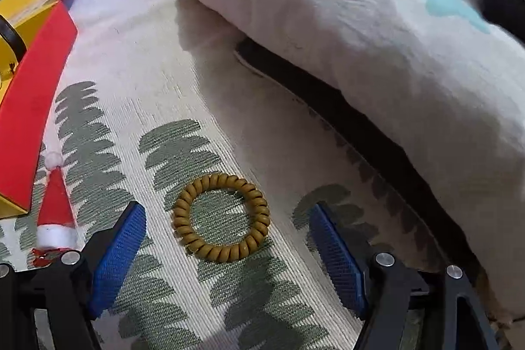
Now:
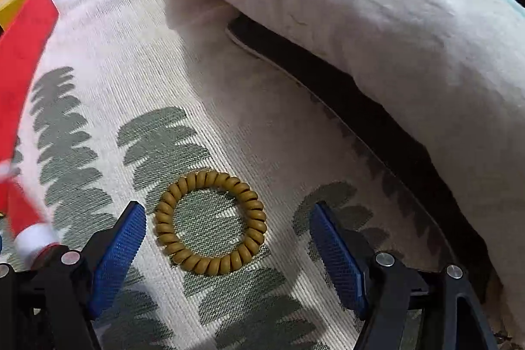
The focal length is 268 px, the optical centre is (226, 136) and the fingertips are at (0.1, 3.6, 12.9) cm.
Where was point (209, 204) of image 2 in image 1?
[220, 202]
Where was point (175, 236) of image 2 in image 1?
[191, 228]
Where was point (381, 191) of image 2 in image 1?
[371, 192]
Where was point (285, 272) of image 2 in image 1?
[286, 261]
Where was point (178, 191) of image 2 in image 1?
[194, 190]
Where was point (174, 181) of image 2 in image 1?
[190, 182]
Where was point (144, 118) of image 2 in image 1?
[163, 128]
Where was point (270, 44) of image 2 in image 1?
[273, 65]
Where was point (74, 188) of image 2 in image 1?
[99, 188]
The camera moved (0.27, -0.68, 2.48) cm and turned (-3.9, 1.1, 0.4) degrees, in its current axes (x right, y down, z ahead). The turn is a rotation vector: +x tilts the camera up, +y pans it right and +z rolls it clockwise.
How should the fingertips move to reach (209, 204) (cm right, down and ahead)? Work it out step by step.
Same point in image 1: (220, 202)
Lens distortion: small
With the camera's turn undone = (220, 202) rotated by (3.9, -1.1, -0.4) degrees = (215, 183)
Disparity in y = 183 - 204 = -21 px
Pixels from centre = 183 - 136 = 47 px
Depth = (focal length · move down - pixels from centre · move ahead) / disparity = (268 · (-0.68) - 47 · 2.48) / (-21) = (-182.24 - 116.56) / (-21) = -298.8 / (-21) = 14.2 cm
Right of the camera = (x - centre x) · depth / focal length = (209 - 226) · 14.2 / 268 = -0.9 cm
Down from the camera = (y - centre y) · depth / focal length = (204 - 136) · 14.2 / 268 = 3.6 cm
From the fingertips = (right, down, depth) - fingertips = (-0.9, 3.6, 14.2) - (0.1, 3.6, 12.9) = (-1.0, 0.0, 1.3) cm
Between the fingers? maybe
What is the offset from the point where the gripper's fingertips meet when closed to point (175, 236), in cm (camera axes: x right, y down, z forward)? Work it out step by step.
Same point in image 1: (191, 228)
Lens distortion: small
With the camera's turn undone = (191, 228) rotated by (3.9, -1.1, -0.4) degrees = (187, 209)
Disparity in y = 209 - 236 = -27 px
Pixels from centre = 209 - 136 = 73 px
Depth = (focal length · move down - pixels from centre · move ahead) / disparity = (268 · (-0.68) - 73 · 2.48) / (-27) = (-182.24 - 181.04) / (-27) = -363.28 / (-27) = 13.5 cm
Right of the camera ≈ -2.7 cm
Down from the camera ≈ 5.3 cm
From the fingertips = (right, down, depth) - fingertips = (-2.7, 5.3, 13.5) - (0.1, 3.6, 12.9) = (-2.8, 1.7, 0.6) cm
Between the fingers? maybe
